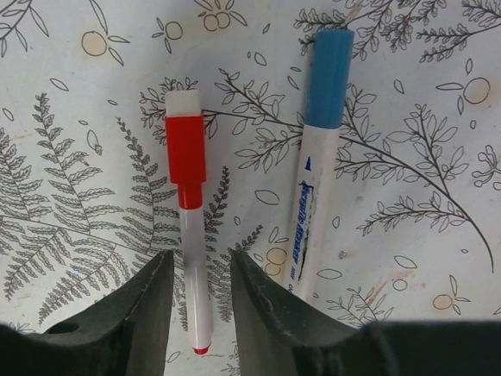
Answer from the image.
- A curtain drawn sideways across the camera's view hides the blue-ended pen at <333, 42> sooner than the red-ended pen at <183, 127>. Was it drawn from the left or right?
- Right
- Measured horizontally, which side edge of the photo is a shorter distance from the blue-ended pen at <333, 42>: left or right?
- Right
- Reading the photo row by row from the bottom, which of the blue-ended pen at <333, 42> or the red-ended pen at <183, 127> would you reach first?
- The red-ended pen
